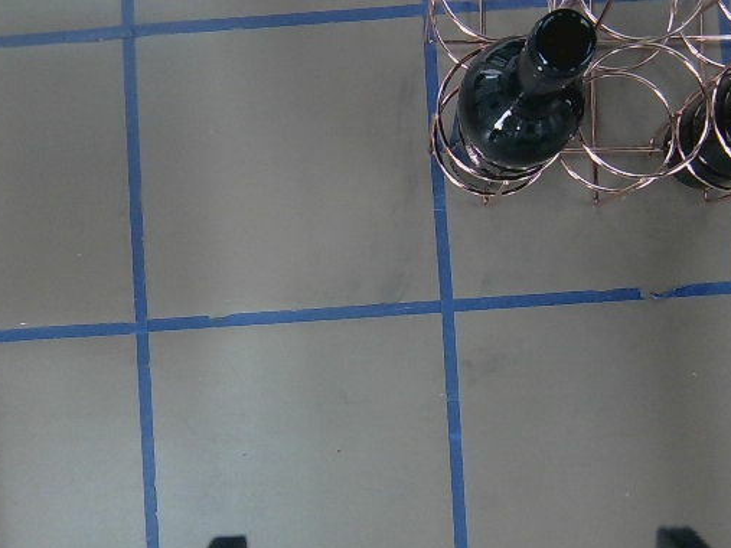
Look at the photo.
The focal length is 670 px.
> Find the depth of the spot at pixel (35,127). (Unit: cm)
55.7 cm
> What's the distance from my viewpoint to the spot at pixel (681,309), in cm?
51.2 cm
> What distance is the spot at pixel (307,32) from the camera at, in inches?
21.5 in
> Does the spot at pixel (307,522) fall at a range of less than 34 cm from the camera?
no
